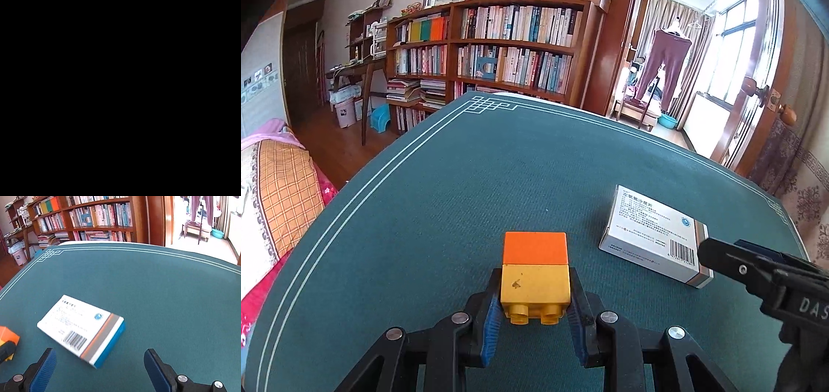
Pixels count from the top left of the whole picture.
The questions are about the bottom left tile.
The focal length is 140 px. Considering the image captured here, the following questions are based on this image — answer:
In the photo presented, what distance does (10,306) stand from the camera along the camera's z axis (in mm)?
228

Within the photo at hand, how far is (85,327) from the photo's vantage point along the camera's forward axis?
15.0cm

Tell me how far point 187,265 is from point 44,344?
288mm

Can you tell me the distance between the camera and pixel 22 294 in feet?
0.825

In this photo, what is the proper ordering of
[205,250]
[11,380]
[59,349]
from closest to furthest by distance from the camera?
[11,380] → [59,349] → [205,250]

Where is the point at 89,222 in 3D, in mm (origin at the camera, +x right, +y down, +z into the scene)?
(-270, -708, 1197)

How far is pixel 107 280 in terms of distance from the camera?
24.2 cm

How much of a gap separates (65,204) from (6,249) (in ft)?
11.579

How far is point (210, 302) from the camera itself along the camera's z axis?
18.3 centimetres

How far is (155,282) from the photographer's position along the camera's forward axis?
225mm

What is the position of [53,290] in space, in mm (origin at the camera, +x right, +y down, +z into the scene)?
(-127, -9, 241)

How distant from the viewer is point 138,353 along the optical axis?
0.143m

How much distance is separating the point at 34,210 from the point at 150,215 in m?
1.618

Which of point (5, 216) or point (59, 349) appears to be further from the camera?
point (5, 216)

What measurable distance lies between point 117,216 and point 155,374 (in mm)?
1186

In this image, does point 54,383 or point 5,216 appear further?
point 5,216

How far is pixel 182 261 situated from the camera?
0.266 metres
